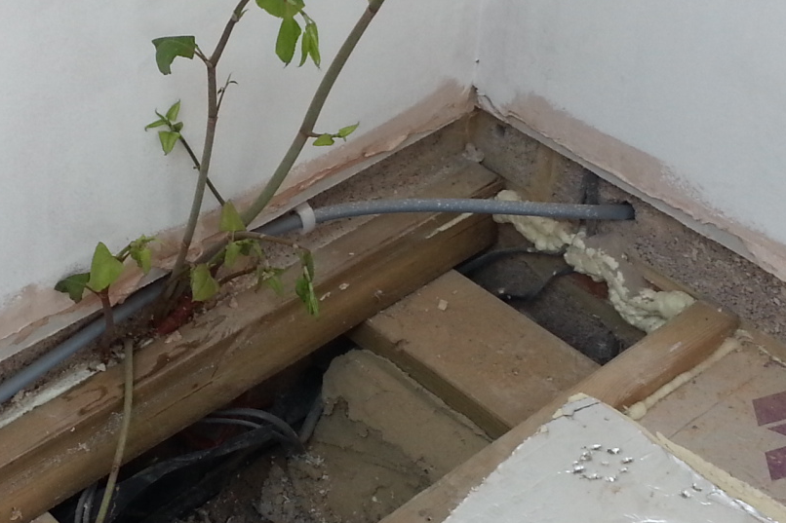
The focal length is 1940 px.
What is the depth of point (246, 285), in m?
1.73
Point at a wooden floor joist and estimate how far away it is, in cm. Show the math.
Position in the image: (476, 353)
Endpoints: (372, 317), (573, 388)
Size in pixels = sqrt((573 - 372)^2 + (388 - 317)^2) = 213 px
Actual size: about 19.2 cm
Depth = focal length * actual size / size in pixels = 1940 * 19.2 / 213 = 174.9 cm
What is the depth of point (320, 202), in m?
1.81
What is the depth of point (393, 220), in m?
1.80
